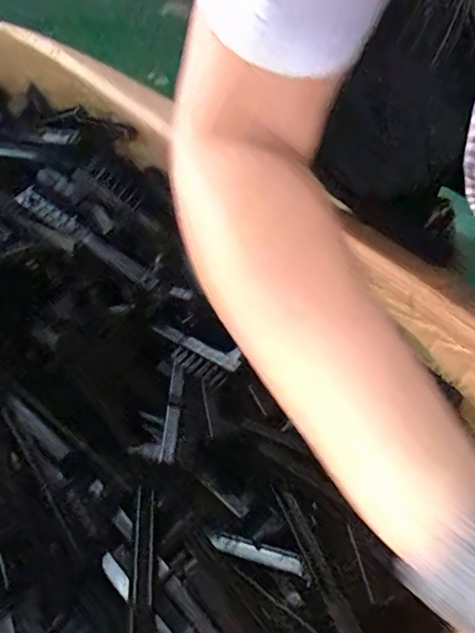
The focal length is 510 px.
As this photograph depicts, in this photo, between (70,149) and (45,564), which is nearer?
(45,564)

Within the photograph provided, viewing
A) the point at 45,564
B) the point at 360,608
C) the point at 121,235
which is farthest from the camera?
the point at 121,235

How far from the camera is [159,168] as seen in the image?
1.793 ft

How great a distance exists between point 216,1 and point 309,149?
0.082 metres

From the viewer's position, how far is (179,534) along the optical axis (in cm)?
46.7

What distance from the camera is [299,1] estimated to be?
213mm

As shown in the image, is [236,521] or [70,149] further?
[70,149]

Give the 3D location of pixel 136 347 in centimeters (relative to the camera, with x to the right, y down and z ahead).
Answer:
(-10.7, 3.3, 53.4)

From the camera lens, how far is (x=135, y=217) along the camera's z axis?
0.536 metres

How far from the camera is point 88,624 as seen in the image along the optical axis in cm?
39.5

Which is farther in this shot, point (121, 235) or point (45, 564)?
point (121, 235)

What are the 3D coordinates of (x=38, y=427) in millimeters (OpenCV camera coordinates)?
(-195, 109, 495)

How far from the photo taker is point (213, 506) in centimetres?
47.0

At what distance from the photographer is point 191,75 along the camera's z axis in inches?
10.24

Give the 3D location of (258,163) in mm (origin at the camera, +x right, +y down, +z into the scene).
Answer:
(11, -77, 257)

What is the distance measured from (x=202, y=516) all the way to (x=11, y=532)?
16.5cm

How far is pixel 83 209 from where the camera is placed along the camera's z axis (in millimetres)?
538

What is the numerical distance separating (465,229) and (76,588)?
559 millimetres

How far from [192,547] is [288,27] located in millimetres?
409

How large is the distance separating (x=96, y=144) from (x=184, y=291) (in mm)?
186

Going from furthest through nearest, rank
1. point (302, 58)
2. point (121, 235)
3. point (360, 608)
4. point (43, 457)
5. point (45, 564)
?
point (121, 235), point (43, 457), point (45, 564), point (360, 608), point (302, 58)

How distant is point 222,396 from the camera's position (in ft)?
1.545

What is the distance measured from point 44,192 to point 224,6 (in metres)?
0.370
